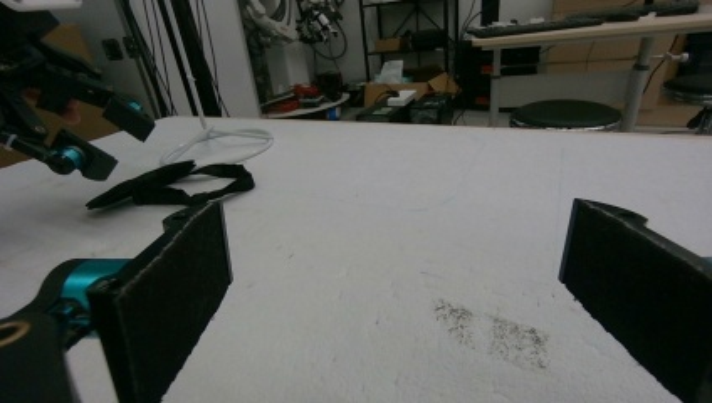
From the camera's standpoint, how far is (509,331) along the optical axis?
0.161m

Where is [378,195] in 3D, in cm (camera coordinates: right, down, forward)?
(1.9, -0.4, 29.4)

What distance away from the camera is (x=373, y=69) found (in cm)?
315.7

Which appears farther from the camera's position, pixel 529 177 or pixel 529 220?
pixel 529 177

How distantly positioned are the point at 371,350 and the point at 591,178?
0.738 ft

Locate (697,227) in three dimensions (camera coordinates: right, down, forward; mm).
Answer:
(199, 15, 211)

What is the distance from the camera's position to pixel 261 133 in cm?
49.1

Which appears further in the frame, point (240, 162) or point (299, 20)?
point (299, 20)

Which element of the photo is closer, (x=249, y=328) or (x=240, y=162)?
(x=249, y=328)

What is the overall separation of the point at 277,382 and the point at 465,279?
0.348 feet

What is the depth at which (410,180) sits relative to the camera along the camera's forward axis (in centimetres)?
31.1

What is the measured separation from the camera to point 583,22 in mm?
1270

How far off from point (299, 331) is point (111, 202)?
0.248 metres

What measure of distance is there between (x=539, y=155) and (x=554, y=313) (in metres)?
0.199

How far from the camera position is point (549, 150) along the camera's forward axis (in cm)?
33.5

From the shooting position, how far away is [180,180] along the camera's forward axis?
378 mm

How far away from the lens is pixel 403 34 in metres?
3.015
